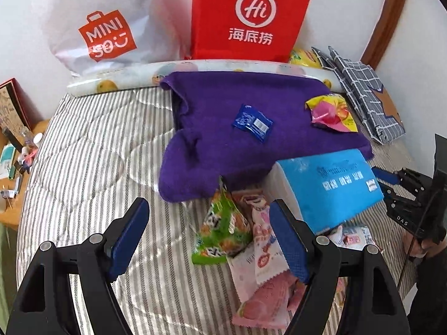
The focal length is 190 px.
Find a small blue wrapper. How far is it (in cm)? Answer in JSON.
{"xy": [251, 123], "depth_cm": 26.9}
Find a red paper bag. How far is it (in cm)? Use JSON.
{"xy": [248, 5], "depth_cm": 28.1}
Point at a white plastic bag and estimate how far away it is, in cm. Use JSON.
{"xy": [100, 9], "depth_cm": 20.1}
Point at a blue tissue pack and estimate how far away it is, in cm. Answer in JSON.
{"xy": [329, 184], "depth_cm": 16.9}
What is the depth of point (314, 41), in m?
0.46
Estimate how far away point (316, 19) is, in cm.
39.3
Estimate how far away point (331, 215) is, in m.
0.15
